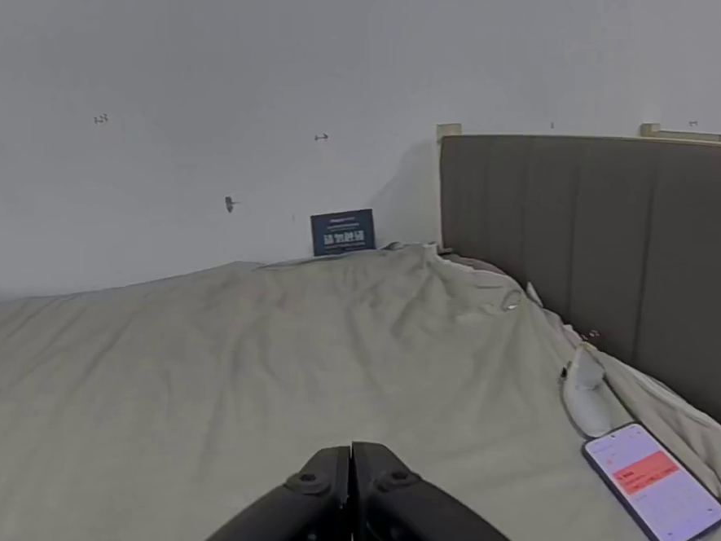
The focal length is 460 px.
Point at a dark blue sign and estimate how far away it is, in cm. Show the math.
Position in the image: (336, 232)
Edge pixels: (312, 236), (373, 228)
Size in pixels = sqrt((373 - 312)^2 + (236 - 228)^2) = 62 px
Physical size: about 17.7 cm
Depth = focal length * physical size / size in pixels = 460 * 17.7 / 62 = 131.3 cm
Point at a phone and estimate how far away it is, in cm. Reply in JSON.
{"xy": [661, 493], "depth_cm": 33.1}
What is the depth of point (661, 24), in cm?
137.1
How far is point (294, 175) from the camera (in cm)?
125.7
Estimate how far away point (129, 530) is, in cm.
35.8
